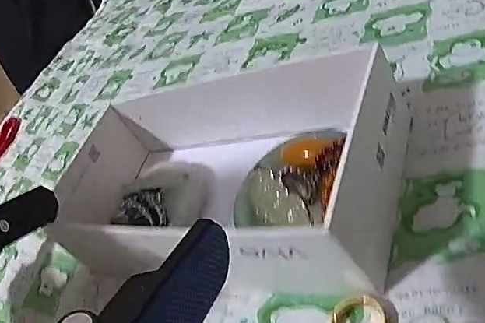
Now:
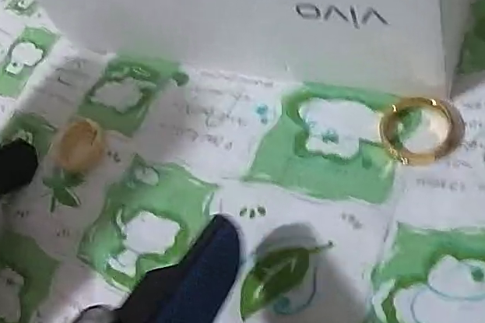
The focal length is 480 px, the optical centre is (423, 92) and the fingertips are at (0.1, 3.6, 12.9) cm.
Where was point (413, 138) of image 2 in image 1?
out of view
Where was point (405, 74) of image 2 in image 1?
[342, 282]
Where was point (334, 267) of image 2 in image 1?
out of view
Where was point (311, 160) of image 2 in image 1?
out of view
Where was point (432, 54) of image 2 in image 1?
[354, 269]
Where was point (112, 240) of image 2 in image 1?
out of view
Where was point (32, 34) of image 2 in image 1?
[55, 259]
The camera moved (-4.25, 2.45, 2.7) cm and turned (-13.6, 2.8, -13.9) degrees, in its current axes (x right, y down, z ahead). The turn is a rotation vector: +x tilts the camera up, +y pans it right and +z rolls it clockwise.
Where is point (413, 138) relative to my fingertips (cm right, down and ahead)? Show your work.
Match in image 1: out of view, so can't triangulate
Estimated depth ~ 13.9 cm
Right of the camera = (x - centre x) * depth / focal length = (413 - 423) * 13.9 / 480 = -0.3 cm
Down from the camera = (y - centre y) * depth / focal length = (138 - 92) * 13.9 / 480 = 1.3 cm
From the fingertips = (right, down, depth) - fingertips = (-0.3, 1.3, 13.9) - (0.1, 3.6, 12.9) = (-0.4, -2.3, 1.0) cm
Is that point where the fingertips would close? no
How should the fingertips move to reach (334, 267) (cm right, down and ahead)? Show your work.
Match in image 1: out of view, so can't triangulate
Estimated depth ~ 11.6 cm
Right of the camera ~ -2.3 cm
Down from the camera ~ 4.5 cm
From the fingertips = (right, down, depth) - fingertips = (-2.3, 4.5, 11.6) - (0.1, 3.6, 12.9) = (-2.4, 0.9, -1.3) cm
Is that point where the fingertips would close? maybe
